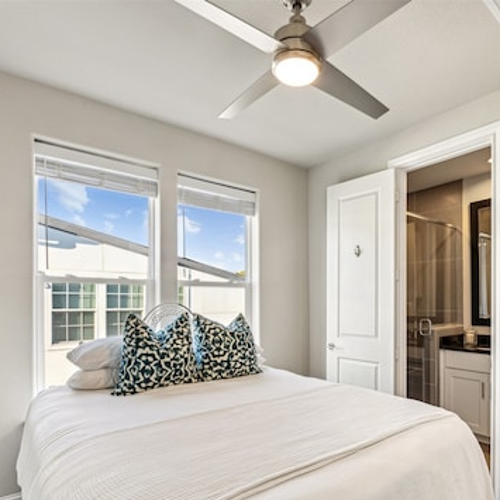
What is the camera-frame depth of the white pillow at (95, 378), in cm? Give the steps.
Edges: (66, 381), (117, 378)
Physical size across the line of sight ≈ 28.5 cm
Apparent size = √((117 - 66)² + (381 - 378)²) = 51 px
Focal length ≈ 380 px
Depth = focal length × physical size / apparent size = 380 × 28.5 / 51 = 212.4 cm
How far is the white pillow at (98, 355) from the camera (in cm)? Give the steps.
Edges: (66, 357), (122, 351)
Physical size across the line of sight ≈ 31.5 cm
Apparent size = √((122 - 66)² + (357 - 351)²) = 56 px
Depth = focal length × physical size / apparent size = 380 × 31.5 / 56 = 213.8 cm
